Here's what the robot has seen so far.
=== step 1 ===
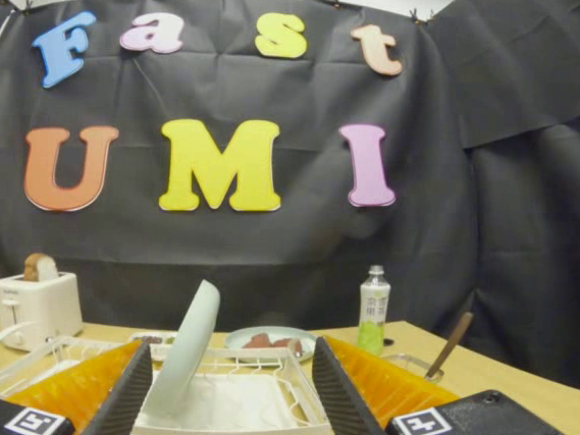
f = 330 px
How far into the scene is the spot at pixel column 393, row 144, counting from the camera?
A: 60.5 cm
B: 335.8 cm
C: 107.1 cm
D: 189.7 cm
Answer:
C
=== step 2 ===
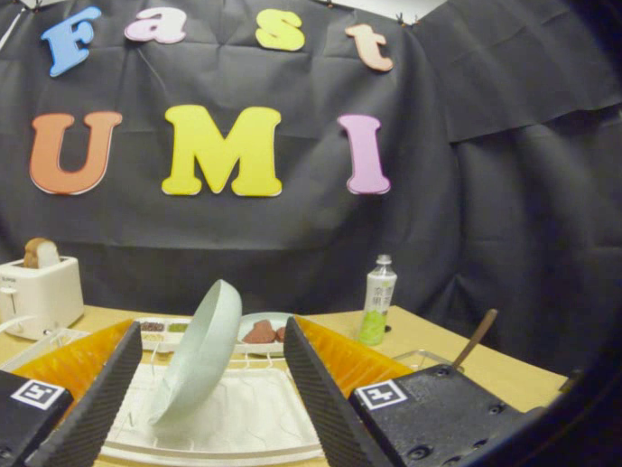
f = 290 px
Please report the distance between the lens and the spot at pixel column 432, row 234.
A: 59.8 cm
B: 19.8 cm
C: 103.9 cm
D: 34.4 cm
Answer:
C
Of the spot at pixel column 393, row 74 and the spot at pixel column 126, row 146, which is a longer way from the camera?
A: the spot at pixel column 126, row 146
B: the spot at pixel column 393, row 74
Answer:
B
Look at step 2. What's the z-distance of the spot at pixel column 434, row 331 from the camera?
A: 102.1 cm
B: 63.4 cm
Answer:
B
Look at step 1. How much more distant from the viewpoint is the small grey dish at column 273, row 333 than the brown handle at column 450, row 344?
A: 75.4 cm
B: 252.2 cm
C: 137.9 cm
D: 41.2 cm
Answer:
D
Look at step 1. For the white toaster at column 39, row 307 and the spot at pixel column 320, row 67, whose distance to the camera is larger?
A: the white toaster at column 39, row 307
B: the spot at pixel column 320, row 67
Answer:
B
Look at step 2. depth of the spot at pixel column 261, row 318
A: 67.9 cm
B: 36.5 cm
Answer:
A
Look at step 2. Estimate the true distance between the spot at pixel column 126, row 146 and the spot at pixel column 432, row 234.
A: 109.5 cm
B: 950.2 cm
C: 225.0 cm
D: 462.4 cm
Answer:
A
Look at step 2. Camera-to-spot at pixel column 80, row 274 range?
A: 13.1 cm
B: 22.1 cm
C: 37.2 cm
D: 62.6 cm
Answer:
D
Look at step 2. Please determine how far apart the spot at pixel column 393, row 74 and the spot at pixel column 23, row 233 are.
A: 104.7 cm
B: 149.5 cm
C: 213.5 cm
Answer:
B
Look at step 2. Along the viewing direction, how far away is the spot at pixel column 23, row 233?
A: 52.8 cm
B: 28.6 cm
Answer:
A
